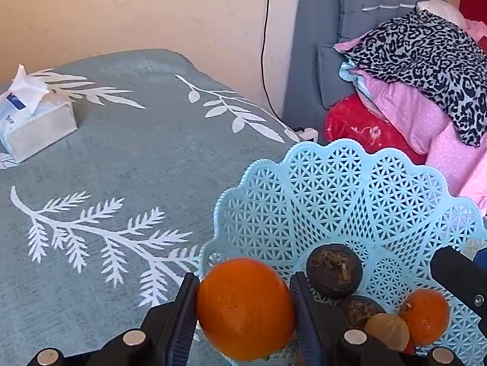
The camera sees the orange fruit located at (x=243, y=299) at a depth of 101 millimeters.
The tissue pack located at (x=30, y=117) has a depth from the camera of 258 millimeters.
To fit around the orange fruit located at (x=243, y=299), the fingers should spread 35 millimeters.
